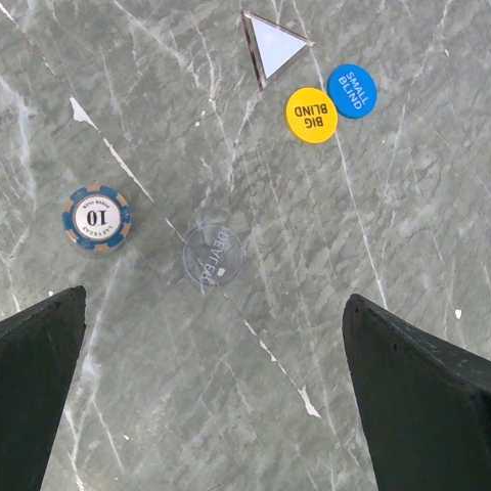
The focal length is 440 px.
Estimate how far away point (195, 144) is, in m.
0.359
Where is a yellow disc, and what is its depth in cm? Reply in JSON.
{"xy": [312, 113], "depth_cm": 38.8}
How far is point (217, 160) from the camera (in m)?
0.364
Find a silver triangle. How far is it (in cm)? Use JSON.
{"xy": [260, 76], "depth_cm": 37.6}
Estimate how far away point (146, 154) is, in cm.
34.6
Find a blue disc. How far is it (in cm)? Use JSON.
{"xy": [351, 89], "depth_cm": 40.3}
